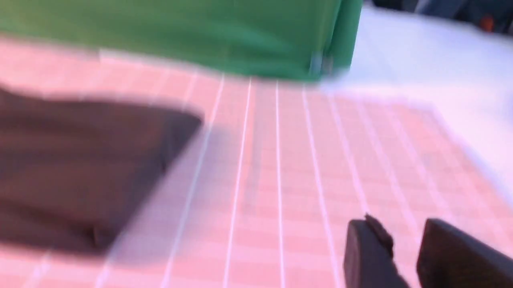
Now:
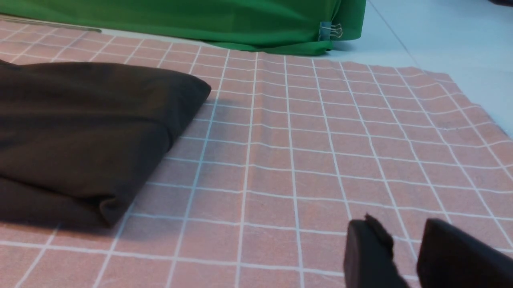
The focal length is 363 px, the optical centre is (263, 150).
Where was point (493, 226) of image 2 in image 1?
hidden
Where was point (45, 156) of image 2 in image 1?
[40, 185]
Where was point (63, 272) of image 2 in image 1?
out of view
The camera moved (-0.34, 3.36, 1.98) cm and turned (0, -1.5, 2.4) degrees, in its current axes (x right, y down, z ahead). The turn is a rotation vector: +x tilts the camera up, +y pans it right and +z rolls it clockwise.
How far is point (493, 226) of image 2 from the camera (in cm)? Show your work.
Same point in image 1: hidden, so can't triangulate
Estimated depth ≈ 33.3 cm
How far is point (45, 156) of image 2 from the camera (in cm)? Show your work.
Same point in image 1: (40, 185)
Lens distortion: small
Without the rotation = (40, 185) rotated by (0, 1.5, -2.4) degrees = (55, 193)
Shift in y = 193 - 156 = 37 px
Pixels from centre = 193 - 150 = 43 px
Depth = (focal length × move down - pixels from centre × move ahead) / shift = (363 × 3.36 - 43 × 1.98) / 37 = (1219.68 - 85.14) / 37 = 1134.54 / 37 = 30.7 cm
